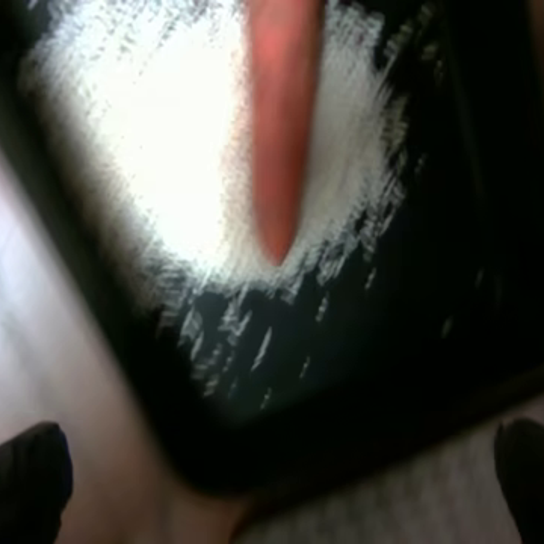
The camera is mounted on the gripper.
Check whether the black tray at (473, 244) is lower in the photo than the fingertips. no
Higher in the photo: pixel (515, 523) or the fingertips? the fingertips
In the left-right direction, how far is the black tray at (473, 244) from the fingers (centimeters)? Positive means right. +9.4
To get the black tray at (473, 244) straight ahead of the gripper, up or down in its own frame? down
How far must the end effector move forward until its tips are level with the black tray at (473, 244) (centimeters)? 15.1
